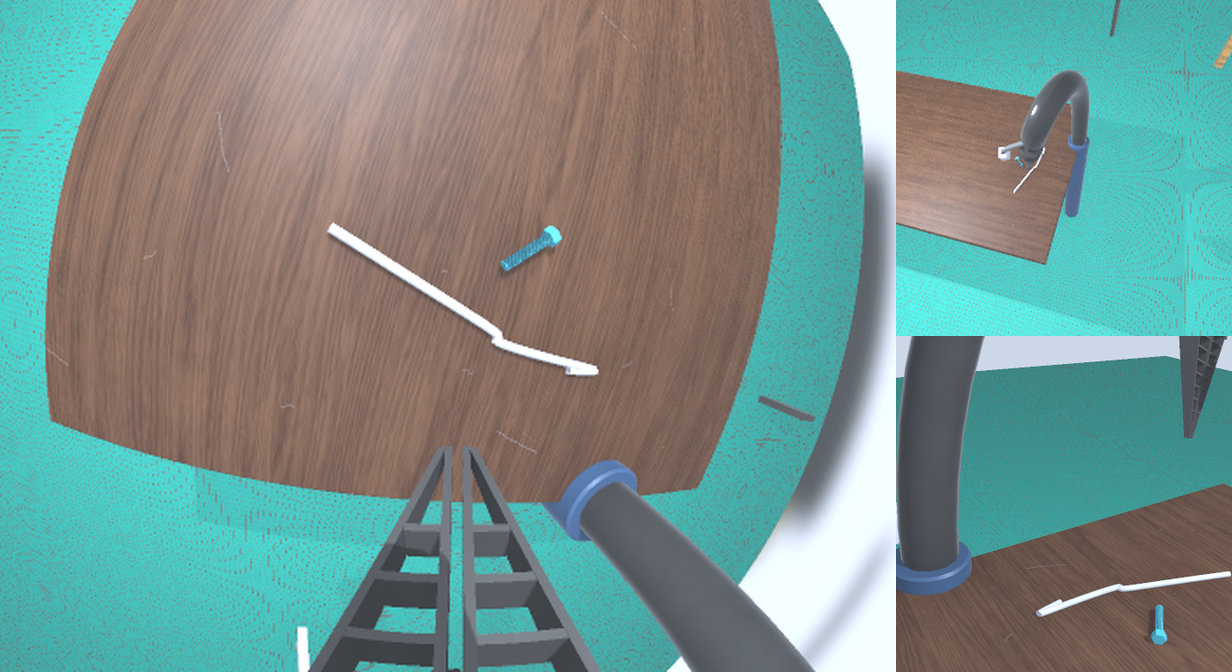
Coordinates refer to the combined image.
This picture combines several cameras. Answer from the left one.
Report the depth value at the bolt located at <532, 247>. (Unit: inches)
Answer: 9.8 in
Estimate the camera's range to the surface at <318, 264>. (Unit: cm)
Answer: 22.0 cm
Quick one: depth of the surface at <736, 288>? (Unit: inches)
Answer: 13.7 in
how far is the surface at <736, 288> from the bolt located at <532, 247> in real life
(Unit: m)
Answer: 0.293 m
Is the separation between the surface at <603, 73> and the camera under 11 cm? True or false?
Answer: False
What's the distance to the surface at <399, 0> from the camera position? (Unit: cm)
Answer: 18.9 cm
